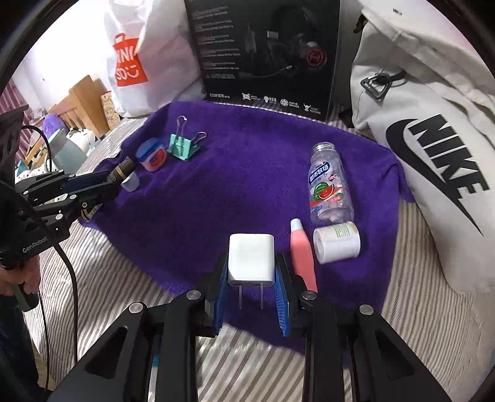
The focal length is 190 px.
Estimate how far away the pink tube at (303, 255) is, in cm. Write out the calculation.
True span: about 1.7 cm
Opposite edges: (291, 257), (313, 254)
Span in pixels = sqrt((313 - 291)^2 + (257 - 254)^2) = 22 px
Depth = focal length * true span / span in pixels = 190 * 1.7 / 22 = 14.7 cm
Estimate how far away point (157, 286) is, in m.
0.155
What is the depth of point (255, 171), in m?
0.202
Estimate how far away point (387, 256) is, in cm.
11.5
